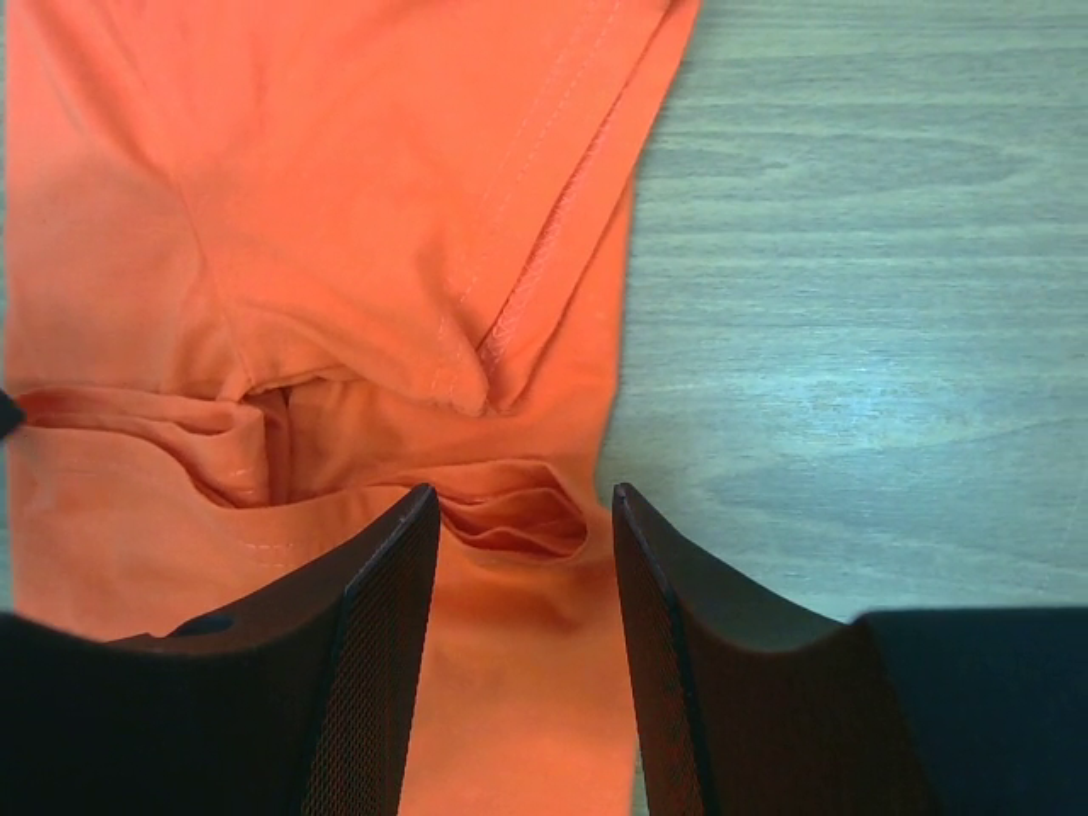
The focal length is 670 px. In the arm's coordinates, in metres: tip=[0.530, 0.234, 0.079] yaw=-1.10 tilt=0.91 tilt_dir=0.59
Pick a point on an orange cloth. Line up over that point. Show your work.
Orange cloth: pixel (318, 237)
Where the gripper would land: (542, 488)
Error right in the picture: about -0.069 m
Error up in the picture: about 0.073 m
Picture right, in the arm's axes = (cos(yaw), sin(yaw)) = (cos(-1.10), sin(-1.10)) = (0.454, -0.891)
Picture up, in the arm's axes = (-sin(yaw), cos(yaw)) = (0.891, 0.454)
Move = error right * picture right + error up * picture up = -0.069 * (0.454, -0.891) + 0.073 * (0.891, 0.454) = (0.034, 0.095) m
New position = tip + move = (0.530, 0.234) + (0.034, 0.095) = (0.564, 0.329) m
Distance to move = sqrt(0.034^2 + 0.095^2) = 0.101 m
Lined up to begin with (within 0.02 m)? 0.101 >= 0.02, so no
